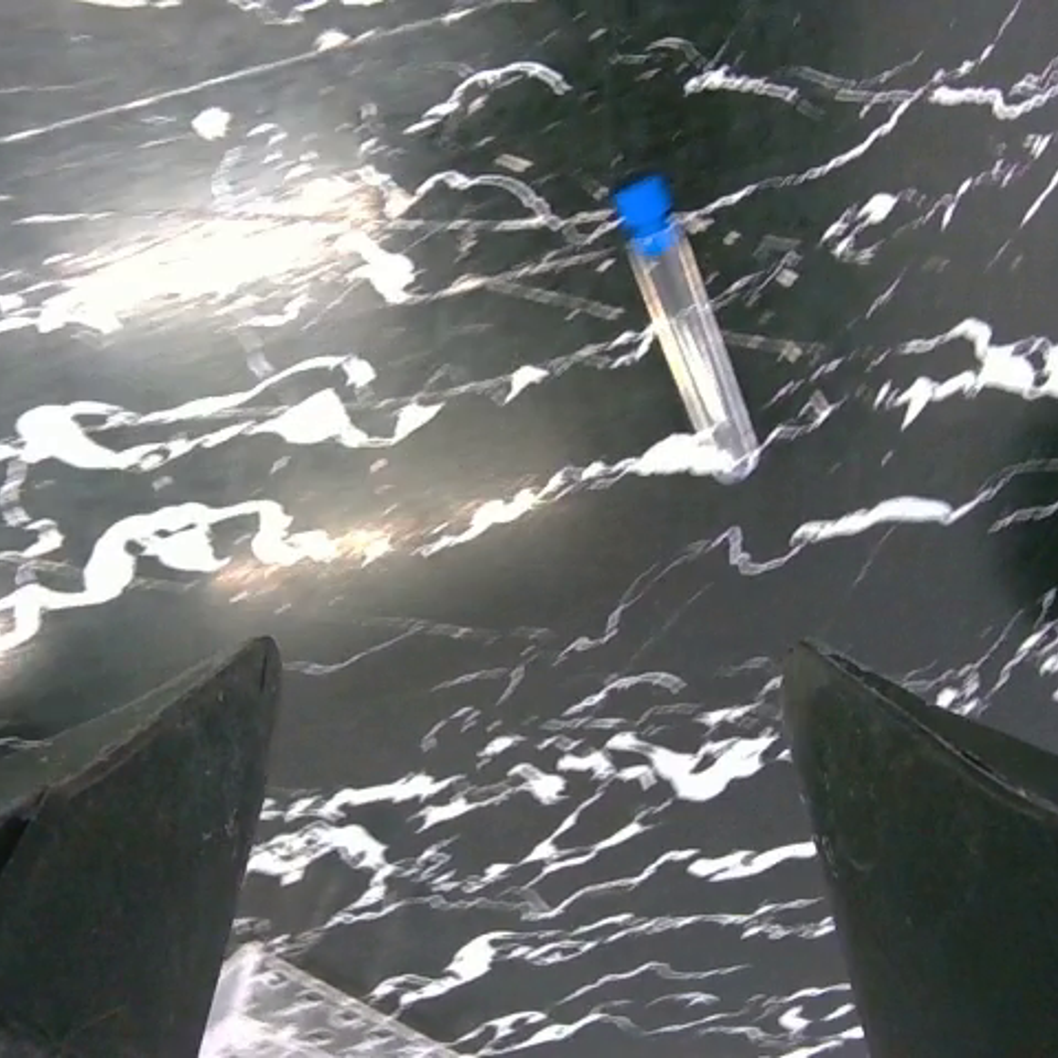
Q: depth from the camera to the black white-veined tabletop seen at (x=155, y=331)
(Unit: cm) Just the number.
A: 23.9
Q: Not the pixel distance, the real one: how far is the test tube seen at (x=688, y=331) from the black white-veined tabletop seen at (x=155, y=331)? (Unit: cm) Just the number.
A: 14.9
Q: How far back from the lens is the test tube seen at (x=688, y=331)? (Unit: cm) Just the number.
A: 24.2
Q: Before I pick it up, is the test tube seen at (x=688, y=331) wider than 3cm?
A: No.
